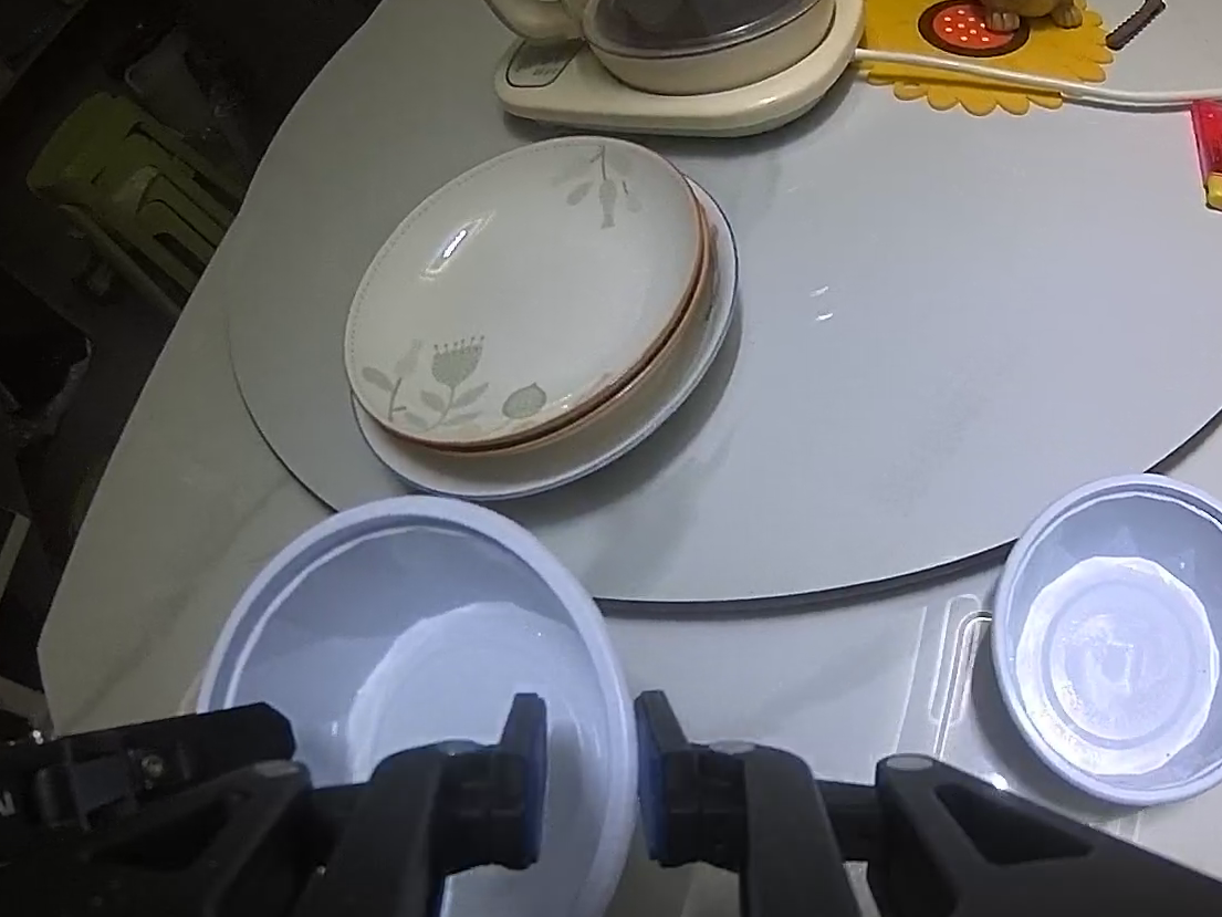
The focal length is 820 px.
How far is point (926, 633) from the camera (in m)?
0.307
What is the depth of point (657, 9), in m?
0.368
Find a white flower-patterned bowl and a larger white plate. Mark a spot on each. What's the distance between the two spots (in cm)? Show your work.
White flower-patterned bowl: pixel (540, 279), depth ≈ 40.5 cm
Larger white plate: pixel (576, 454), depth ≈ 33.3 cm
Difference in the image plane ≈ 9.6 cm
Depth difference = 40.5 − 33.3 = 7.2 cm
Distance = √(difference in the image plane² + depth difference²) = √(9.6² + 7.2²) = 12.0 cm
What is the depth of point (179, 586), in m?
0.486
